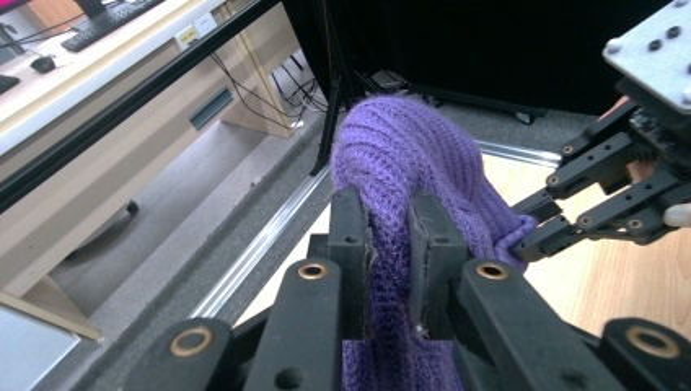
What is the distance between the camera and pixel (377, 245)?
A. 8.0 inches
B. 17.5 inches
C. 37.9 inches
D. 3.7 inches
D.
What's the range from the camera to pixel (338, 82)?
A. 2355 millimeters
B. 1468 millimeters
B.
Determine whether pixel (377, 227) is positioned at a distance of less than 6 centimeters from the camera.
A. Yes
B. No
B.
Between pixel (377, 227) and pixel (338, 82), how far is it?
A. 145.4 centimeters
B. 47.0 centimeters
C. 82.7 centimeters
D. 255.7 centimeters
A.
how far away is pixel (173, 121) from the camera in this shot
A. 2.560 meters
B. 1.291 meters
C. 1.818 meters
B.
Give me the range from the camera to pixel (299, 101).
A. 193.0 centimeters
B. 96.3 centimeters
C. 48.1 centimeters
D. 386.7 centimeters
A.
